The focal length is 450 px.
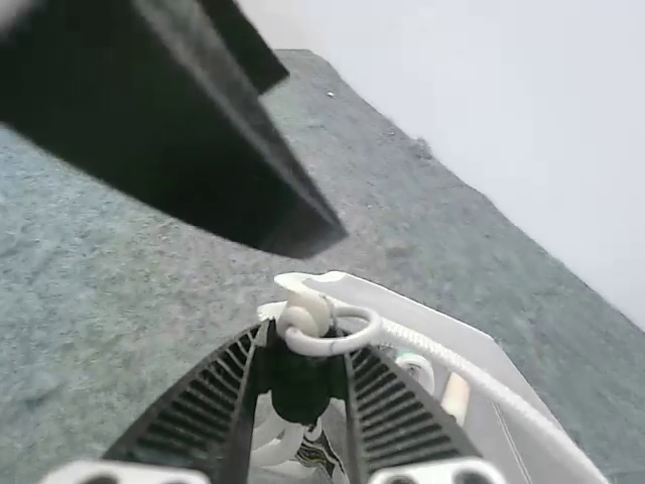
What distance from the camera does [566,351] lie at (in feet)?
1.08

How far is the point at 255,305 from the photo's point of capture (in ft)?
0.94

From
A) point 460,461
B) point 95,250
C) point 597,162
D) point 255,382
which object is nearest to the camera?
point 460,461

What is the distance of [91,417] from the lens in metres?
0.22

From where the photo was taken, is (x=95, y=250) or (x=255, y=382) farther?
(x=95, y=250)

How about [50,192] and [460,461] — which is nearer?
[460,461]

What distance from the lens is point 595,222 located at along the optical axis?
16.59 inches

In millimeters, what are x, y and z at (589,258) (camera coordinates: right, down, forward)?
(244, 15, 433)

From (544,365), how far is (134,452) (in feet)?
0.99

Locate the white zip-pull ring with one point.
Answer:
(328, 328)

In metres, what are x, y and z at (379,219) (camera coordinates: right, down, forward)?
(0.038, -0.019, 0.365)

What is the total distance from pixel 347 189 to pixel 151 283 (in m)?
0.17

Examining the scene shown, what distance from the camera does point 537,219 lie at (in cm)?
45.6

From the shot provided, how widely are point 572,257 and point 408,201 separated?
18.4cm

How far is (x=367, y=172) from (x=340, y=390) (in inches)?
11.93

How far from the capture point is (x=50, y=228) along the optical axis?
0.28 m

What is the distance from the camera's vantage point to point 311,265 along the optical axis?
31.8 cm

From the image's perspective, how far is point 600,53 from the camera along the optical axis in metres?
0.38
